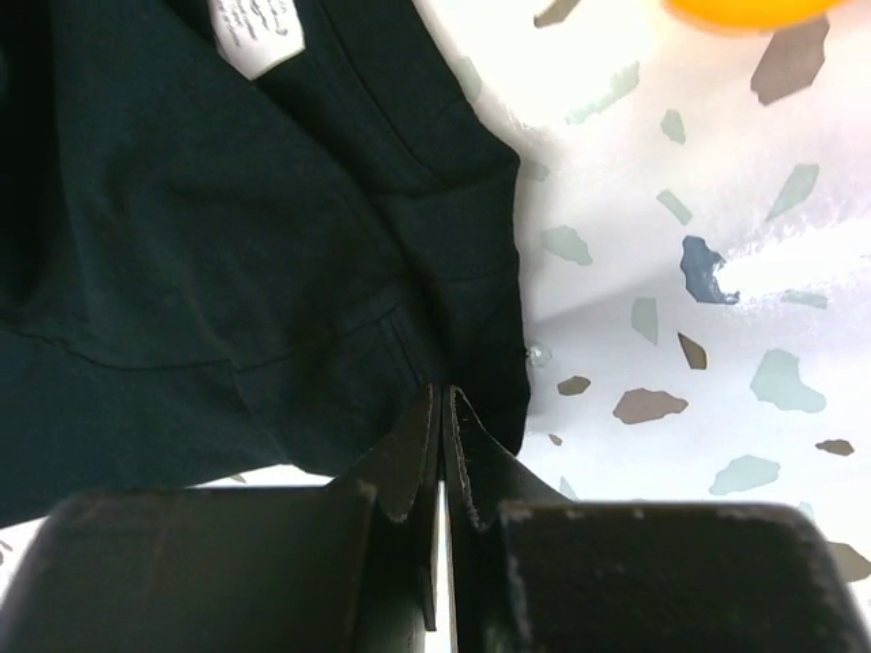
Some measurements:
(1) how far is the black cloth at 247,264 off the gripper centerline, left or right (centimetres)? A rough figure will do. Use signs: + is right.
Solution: -6
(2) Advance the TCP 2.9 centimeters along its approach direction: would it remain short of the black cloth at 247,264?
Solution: Yes
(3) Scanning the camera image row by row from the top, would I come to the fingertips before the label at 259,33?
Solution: No
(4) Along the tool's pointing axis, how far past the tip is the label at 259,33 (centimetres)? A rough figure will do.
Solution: 9
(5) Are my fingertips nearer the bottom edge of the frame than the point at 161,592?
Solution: No
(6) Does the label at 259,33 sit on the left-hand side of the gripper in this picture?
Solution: Yes
